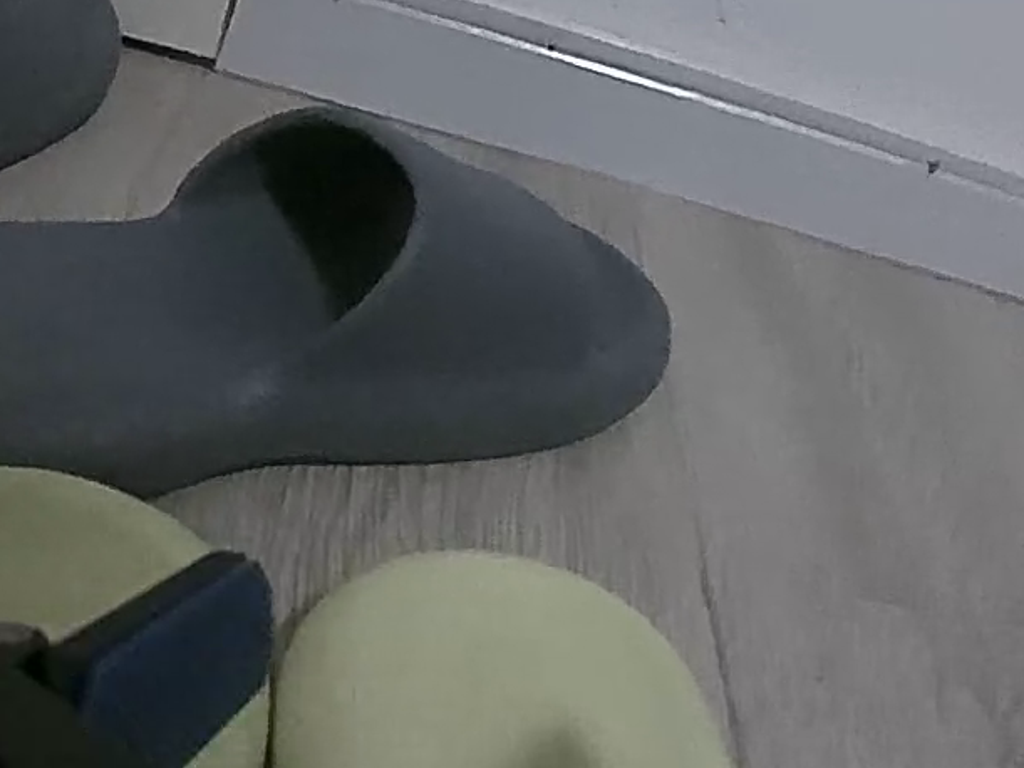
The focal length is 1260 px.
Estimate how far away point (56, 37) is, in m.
0.394
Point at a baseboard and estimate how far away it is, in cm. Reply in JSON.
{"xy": [386, 49], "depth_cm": 51.6}
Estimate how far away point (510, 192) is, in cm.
35.4
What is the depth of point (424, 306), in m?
0.312
